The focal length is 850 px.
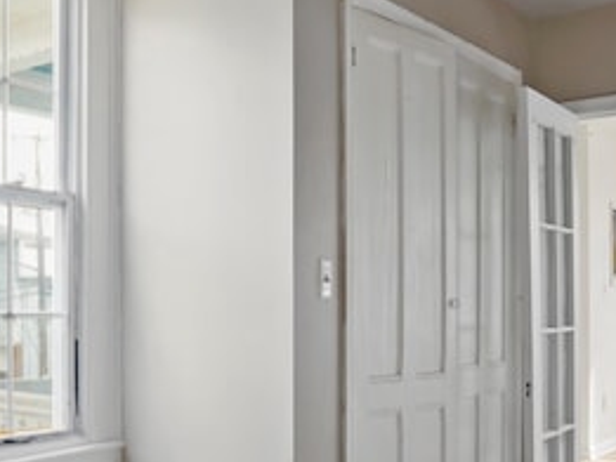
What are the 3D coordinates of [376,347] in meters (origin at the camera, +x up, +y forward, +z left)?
(-0.42, 3.02, -0.24)

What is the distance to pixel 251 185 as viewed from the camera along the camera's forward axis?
2765 millimetres

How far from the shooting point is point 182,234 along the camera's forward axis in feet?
9.57

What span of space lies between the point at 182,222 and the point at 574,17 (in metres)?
2.33

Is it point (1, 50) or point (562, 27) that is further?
point (562, 27)

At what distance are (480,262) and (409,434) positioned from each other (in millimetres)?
951

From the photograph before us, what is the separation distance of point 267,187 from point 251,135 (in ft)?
0.60

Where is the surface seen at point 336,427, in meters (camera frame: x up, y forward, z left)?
(-0.66, 2.79, -0.09)

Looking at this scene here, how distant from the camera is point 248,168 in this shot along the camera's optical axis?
277 centimetres

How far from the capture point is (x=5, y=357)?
2732mm

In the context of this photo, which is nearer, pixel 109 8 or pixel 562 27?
pixel 109 8

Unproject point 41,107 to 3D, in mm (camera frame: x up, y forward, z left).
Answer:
(427, 2951, 932)

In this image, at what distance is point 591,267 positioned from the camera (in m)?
7.05

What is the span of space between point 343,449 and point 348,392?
0.19 meters

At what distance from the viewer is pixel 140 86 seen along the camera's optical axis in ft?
10.1

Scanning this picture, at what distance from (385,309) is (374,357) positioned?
0.61ft

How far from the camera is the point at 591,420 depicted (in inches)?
275

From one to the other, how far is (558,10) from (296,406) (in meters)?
2.53

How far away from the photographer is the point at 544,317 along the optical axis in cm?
373

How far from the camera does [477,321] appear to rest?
3.72 metres
